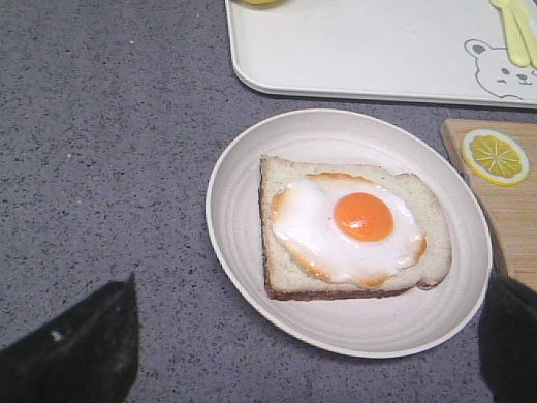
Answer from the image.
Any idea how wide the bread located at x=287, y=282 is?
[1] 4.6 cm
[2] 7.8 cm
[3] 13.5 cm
3
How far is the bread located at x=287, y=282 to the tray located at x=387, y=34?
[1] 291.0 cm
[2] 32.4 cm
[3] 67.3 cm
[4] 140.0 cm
2
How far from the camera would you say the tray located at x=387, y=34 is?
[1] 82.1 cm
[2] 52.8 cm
2
